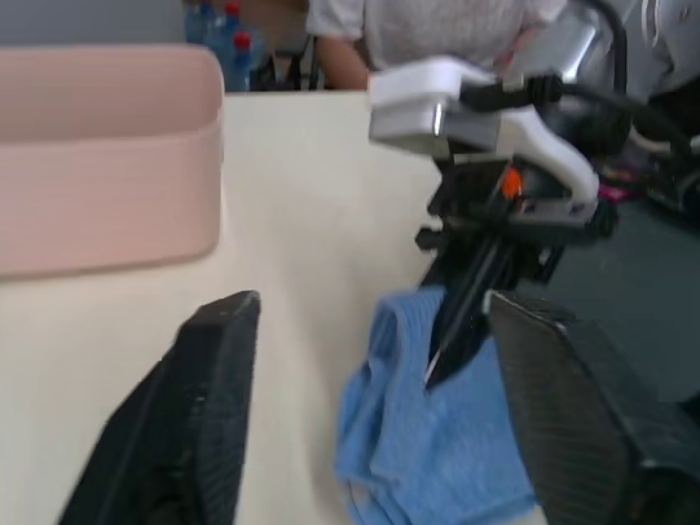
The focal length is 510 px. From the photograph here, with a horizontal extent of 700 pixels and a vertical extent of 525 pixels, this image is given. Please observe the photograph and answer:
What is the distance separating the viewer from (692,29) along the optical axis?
0.244 metres

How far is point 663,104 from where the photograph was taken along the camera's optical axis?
268mm

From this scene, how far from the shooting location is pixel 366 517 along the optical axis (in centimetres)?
20.7

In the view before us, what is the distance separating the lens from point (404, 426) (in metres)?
0.205

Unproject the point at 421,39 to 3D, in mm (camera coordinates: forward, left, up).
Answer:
(900, -125, 393)

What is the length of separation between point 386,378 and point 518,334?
138 mm

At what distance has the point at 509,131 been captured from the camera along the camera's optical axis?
0.212m

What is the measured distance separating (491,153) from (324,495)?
164 mm

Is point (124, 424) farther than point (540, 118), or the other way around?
point (540, 118)

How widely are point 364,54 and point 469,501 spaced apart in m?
0.863

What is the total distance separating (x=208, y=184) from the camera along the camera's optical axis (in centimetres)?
32.3

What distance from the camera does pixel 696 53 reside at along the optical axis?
0.251m

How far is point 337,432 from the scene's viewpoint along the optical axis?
0.803 feet

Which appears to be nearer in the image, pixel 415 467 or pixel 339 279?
pixel 415 467

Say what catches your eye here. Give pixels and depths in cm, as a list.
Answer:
- person [437,0]: 87.7 cm

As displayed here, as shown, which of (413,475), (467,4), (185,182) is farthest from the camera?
(467,4)

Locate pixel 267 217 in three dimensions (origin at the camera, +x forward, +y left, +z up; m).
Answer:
(0.386, 0.063, 0.034)

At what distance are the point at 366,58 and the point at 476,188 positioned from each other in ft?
2.560
